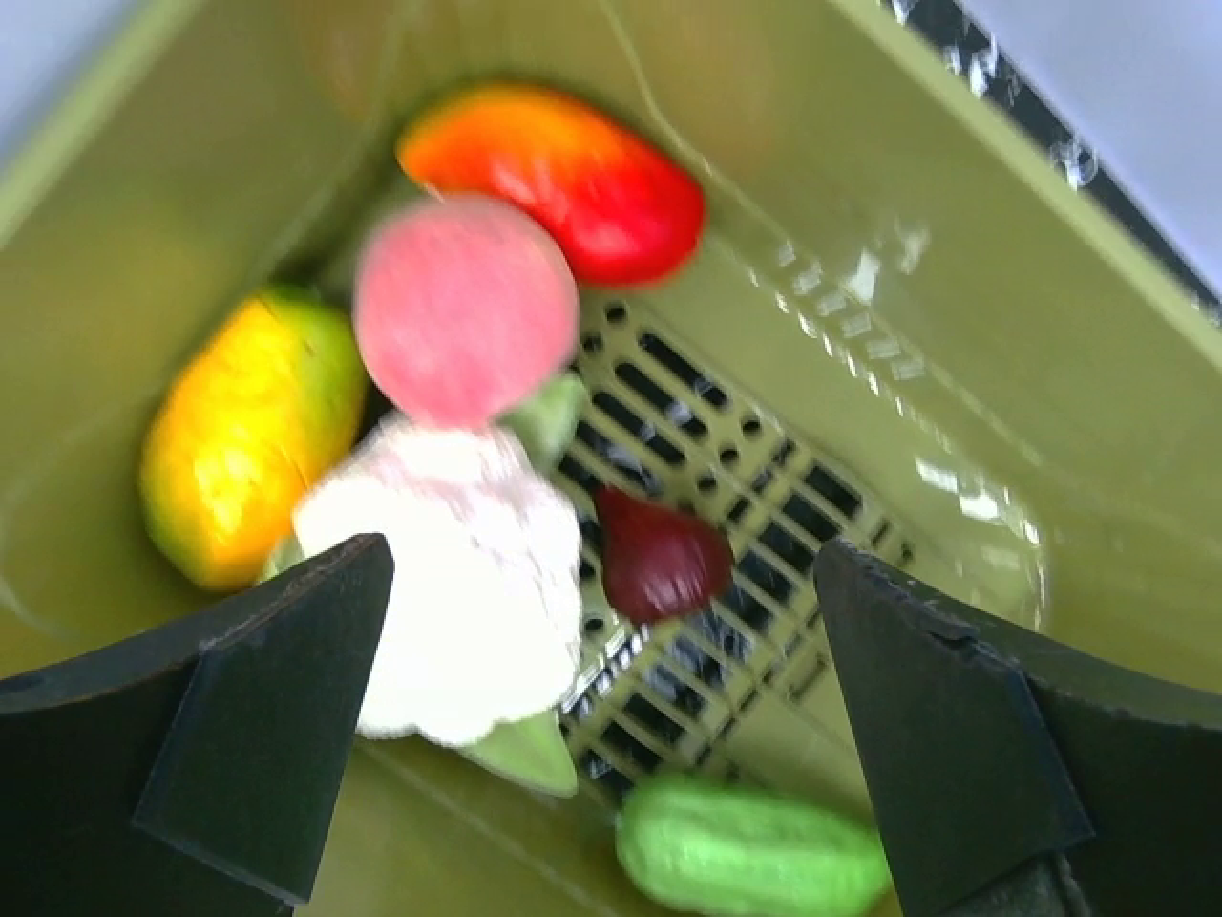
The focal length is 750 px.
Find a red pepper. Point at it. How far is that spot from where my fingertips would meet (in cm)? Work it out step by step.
Where the fingertips would meet: at (604, 562), depth ~ 14.9 cm
Red pepper: at (621, 209), depth ~ 26.3 cm
Ahead = object depth - fingertip depth = 26.3 - 14.9 = 11.4 cm
Right of the fingertips ~ 0.5 cm
Down from the fingertips ~ -11.0 cm
Distance = sqrt(ahead**2 + right**2 + down**2) = sqrt(11.4**2 + 0.5**2 + (-11.0)**2) = 15.8 cm
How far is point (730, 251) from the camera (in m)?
0.316
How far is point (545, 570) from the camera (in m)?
0.258
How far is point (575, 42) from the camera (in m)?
0.246
